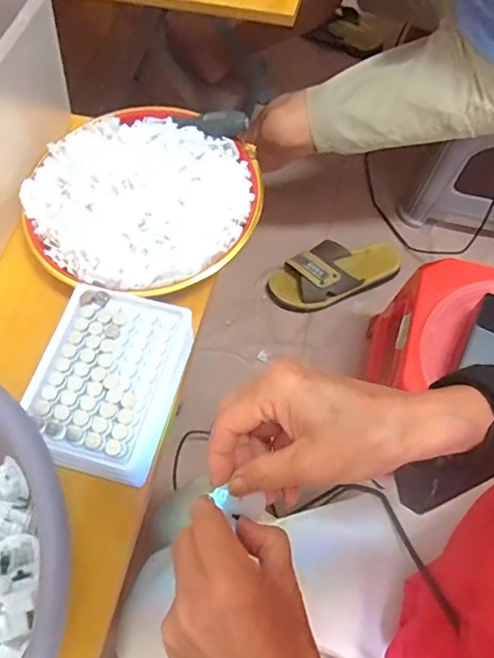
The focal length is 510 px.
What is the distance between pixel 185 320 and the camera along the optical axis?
0.410 m

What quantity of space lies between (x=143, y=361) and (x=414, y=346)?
42.8cm

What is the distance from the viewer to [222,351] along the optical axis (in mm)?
978

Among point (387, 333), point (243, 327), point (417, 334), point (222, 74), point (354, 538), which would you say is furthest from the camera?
point (222, 74)

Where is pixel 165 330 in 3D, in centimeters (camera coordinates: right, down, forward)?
(-6.5, 0.1, 40.7)

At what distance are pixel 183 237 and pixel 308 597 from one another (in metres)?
0.308

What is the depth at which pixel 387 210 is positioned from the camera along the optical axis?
1.118 metres

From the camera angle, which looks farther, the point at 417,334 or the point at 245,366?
the point at 245,366

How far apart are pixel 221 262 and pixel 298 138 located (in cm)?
42.8

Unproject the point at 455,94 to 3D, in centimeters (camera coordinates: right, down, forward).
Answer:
(30.5, -34.5, 75.1)

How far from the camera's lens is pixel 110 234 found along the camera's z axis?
0.455 m

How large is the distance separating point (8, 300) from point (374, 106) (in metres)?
0.587

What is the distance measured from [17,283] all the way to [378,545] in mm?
380

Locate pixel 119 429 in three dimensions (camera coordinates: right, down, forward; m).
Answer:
(-0.090, 0.071, 0.361)

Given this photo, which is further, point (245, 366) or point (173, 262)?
point (245, 366)

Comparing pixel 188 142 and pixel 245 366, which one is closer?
pixel 188 142

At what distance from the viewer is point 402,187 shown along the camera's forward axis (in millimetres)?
1056

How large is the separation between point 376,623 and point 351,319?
2.234 ft

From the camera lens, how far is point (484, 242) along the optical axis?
43.51 inches

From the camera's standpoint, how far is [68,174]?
483 millimetres

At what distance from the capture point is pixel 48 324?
1.528ft

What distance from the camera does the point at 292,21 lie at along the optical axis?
0.638m

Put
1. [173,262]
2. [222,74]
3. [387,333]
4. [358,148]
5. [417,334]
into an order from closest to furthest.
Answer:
[173,262] → [417,334] → [358,148] → [387,333] → [222,74]
